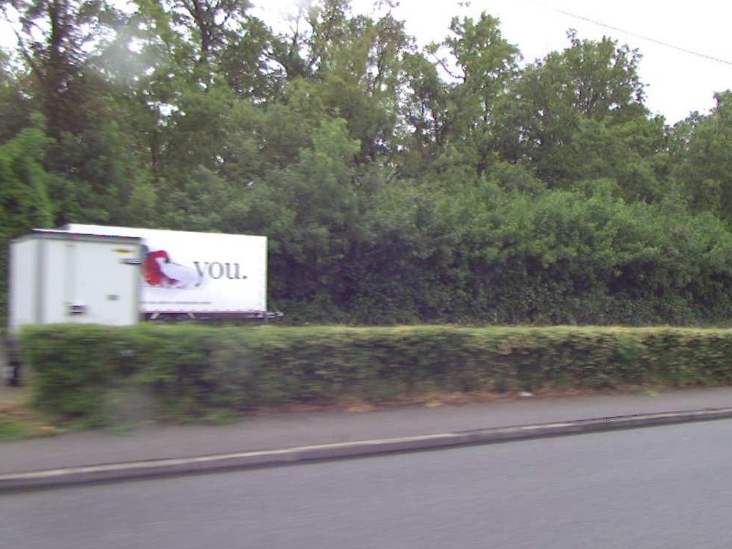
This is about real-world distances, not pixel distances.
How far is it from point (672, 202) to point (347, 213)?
2190 centimetres

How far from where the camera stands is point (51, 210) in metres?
20.5

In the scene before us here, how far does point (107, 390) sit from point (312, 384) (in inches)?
98.2

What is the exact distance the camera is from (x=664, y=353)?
12.7 meters

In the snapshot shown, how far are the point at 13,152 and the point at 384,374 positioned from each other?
45.4 feet

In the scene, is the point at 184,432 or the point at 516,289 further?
the point at 516,289

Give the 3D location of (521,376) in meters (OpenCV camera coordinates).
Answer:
(2.31, 1.46, 10.87)

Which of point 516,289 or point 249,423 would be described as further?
point 516,289

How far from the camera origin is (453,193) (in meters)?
35.8

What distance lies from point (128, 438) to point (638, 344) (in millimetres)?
8589

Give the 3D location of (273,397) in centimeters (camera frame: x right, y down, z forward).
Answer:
(-111, 141, 858)

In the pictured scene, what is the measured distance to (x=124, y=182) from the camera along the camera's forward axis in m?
23.8

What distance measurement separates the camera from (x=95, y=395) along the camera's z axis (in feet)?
23.9

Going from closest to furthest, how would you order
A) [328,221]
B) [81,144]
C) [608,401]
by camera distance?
[608,401], [81,144], [328,221]

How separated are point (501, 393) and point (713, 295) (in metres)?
40.1

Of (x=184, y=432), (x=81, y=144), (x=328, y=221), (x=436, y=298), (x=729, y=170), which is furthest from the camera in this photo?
(x=729, y=170)

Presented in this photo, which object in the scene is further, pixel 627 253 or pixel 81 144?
pixel 627 253

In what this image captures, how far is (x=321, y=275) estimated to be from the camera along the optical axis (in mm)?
28608

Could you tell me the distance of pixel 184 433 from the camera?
23.2ft

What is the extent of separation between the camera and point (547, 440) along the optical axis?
8.00 metres

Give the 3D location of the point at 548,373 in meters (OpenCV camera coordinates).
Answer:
(2.80, 1.47, 11.25)

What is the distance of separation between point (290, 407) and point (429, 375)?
8.01ft

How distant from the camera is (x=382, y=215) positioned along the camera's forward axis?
28.6 meters
